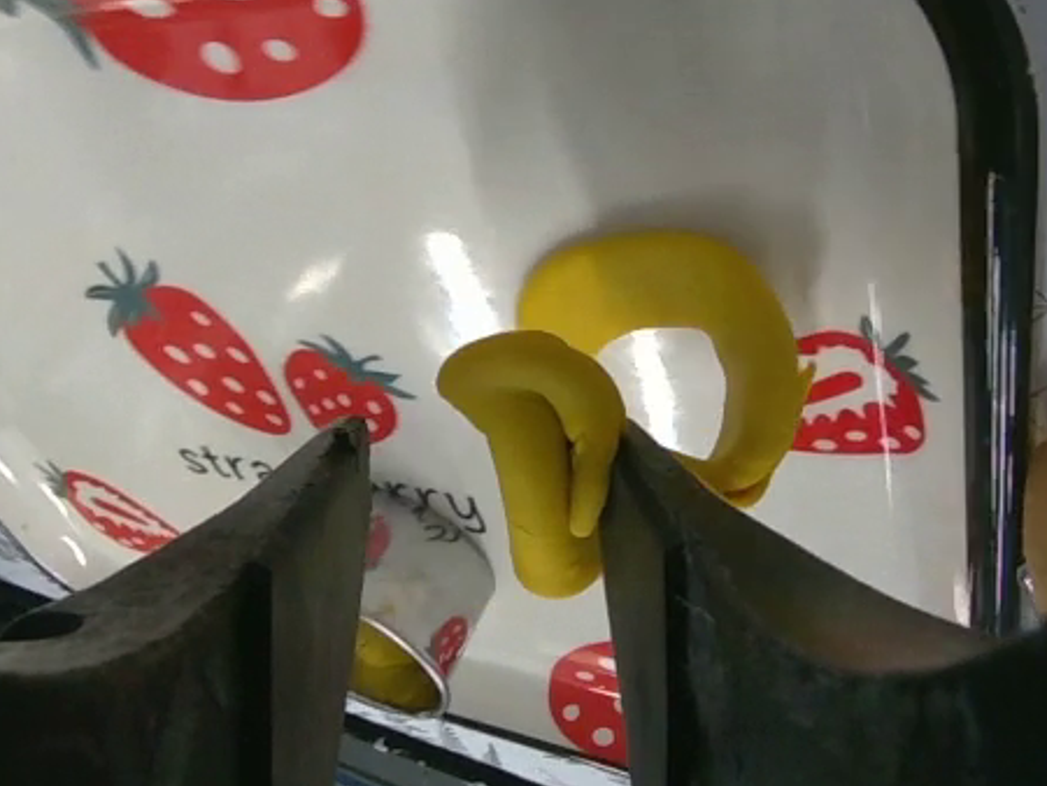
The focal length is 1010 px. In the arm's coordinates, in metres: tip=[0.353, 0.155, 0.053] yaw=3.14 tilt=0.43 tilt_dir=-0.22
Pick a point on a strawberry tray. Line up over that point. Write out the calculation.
Strawberry tray: at (152, 163)
Going straight down, the gripper lands at: (586, 252)
Offset right in the picture ≈ -0.102 m
Offset up in the picture ≈ -0.012 m (measured parallel to the ground, though from here the point appears above the landing spot)
Picture right, in the arm's axes = (cos(yaw), sin(yaw)) = (cos(3.14), sin(3.14)) = (-1.000, 0.002)
Picture up, in the arm's axes = (-sin(yaw), cos(yaw)) = (-0.002, -1.000)
Move = offset right × picture right + offset up × picture up = -0.102 × (-1.000, 0.002) + (-0.012) × (-0.002, -1.000) = (0.102, 0.012) m
Target = tip + move = (0.353, 0.155) + (0.102, 0.012) = (0.455, 0.167) m
Length of the move = √(0.102² + 0.012²) = 0.103 m
Lined up before moving (within 0.02 m)? 0.103 ≥ 0.02, so no
